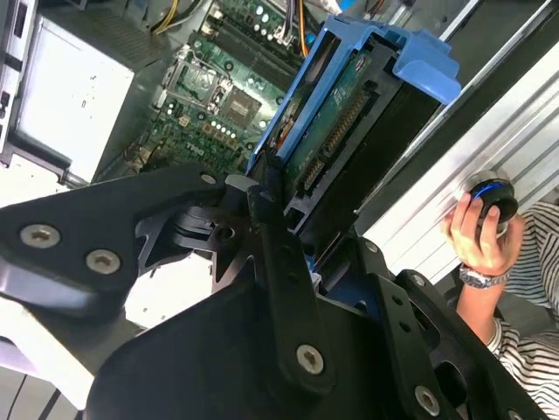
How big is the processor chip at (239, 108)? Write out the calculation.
True span ≈ 4.0 cm
Edges: (226, 99), (253, 117)
Span in pixels = sqrt((253 - 226)^2 + (117 - 99)^2) = 32 px
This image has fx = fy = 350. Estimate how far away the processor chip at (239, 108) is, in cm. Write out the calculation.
Distance = focal length * true span / span in pixels = 350 * 4.0 / 32 = 43.8 cm
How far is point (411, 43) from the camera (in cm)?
9.9
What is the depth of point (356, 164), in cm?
11.8
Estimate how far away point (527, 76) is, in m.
0.428
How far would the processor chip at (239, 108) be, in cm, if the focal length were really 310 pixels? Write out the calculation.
Distance = focal length * true span / span in pixels = 310 * 4.0 / 32 = 38.8 cm
